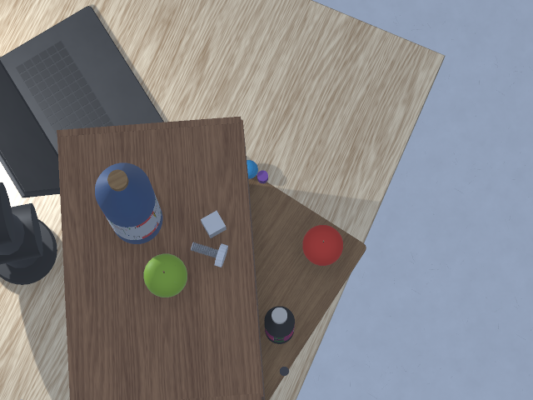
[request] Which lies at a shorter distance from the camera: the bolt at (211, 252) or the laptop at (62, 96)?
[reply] The bolt.
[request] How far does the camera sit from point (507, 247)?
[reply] 3.75 meters.
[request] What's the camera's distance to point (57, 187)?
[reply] 3.00 meters.
